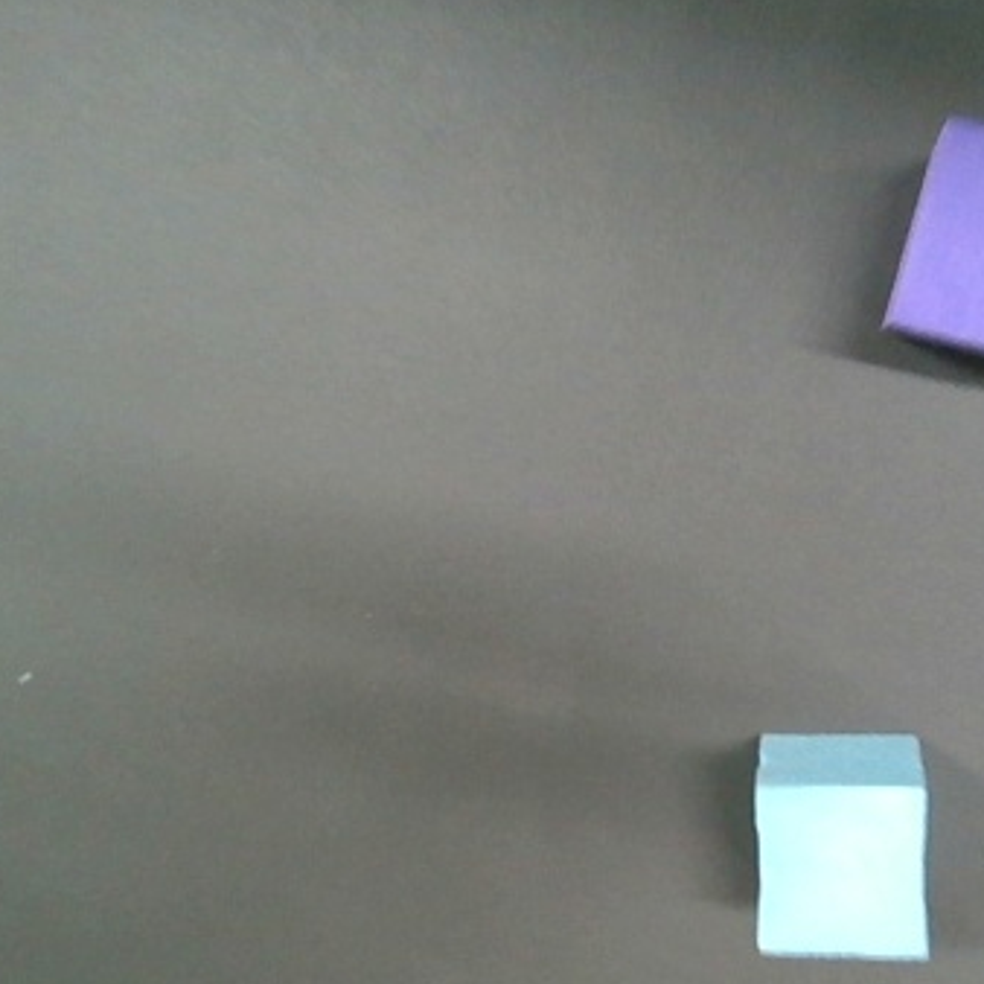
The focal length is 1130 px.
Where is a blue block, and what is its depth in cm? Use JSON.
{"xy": [842, 802], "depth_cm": 38.4}
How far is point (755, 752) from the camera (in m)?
0.44
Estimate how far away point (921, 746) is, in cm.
43.2
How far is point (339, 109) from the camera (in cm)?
41.8
